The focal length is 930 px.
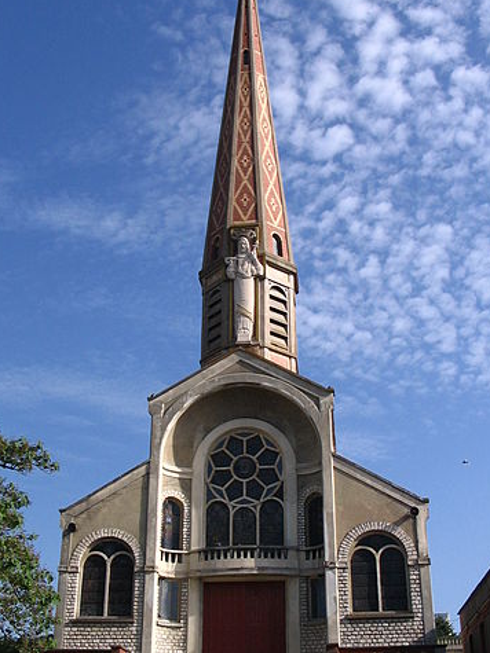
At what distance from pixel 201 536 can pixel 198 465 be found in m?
2.23

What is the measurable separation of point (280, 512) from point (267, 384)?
3870 mm

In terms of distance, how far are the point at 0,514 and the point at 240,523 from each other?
10708 millimetres

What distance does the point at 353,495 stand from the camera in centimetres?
2678

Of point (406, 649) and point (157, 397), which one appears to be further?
point (157, 397)

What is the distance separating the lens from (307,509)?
27.6 meters

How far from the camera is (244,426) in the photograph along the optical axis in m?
29.0

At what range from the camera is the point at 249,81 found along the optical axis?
3987 centimetres

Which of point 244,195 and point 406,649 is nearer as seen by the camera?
point 406,649

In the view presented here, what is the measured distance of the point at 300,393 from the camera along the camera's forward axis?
28447 millimetres

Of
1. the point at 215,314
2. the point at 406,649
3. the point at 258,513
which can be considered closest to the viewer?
the point at 406,649

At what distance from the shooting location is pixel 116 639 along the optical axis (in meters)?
25.5

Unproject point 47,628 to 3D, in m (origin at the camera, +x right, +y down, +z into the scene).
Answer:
(-4.21, 6.46, 19.96)

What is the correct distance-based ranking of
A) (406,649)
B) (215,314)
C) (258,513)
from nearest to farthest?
(406,649)
(258,513)
(215,314)

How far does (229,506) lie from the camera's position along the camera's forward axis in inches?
1100

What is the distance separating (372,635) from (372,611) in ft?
2.17

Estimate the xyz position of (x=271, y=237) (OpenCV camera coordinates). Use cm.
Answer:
(102, -341, 3532)

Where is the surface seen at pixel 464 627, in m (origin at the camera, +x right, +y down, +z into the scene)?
(7.56, 10.37, 32.17)

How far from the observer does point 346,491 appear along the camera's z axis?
26.9m

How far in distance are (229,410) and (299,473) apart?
10.1 ft

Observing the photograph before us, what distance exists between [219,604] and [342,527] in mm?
4183

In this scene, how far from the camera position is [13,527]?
18.9m
